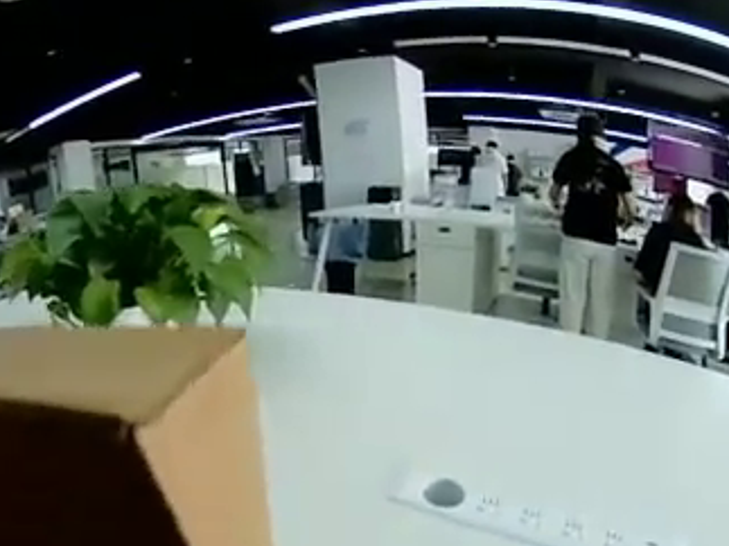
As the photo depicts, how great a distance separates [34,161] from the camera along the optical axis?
17.576 feet

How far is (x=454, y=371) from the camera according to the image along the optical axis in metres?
0.69

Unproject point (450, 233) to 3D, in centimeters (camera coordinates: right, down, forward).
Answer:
(56.8, -27.7, 312.6)

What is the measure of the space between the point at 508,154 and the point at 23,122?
20.605ft

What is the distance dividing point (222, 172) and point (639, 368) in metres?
6.14

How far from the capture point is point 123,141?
572.3cm

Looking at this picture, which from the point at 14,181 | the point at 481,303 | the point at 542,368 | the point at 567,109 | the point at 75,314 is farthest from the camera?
the point at 567,109

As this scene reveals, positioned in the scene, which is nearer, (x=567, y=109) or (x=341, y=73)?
(x=341, y=73)

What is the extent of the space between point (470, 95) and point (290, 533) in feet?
22.12

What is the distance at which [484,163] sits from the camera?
5735 millimetres

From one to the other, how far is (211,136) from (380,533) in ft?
21.52

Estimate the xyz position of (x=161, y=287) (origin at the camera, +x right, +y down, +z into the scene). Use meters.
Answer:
(-0.242, 0.011, 0.538)

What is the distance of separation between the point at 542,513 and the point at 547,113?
6.88 meters

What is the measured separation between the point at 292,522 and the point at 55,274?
43.2cm

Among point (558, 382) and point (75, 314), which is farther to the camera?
point (558, 382)

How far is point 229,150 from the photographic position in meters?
6.17

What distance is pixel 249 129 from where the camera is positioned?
6285mm

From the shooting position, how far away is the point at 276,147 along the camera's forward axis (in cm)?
612.6

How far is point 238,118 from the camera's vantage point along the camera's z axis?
620.3 cm

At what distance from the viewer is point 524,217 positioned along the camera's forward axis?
2.94 metres

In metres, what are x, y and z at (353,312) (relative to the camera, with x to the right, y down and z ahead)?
(-0.023, 0.081, 0.974)

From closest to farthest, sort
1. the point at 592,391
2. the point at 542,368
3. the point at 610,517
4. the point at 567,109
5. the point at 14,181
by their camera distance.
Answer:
the point at 610,517
the point at 592,391
the point at 542,368
the point at 14,181
the point at 567,109

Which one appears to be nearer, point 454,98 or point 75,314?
point 75,314
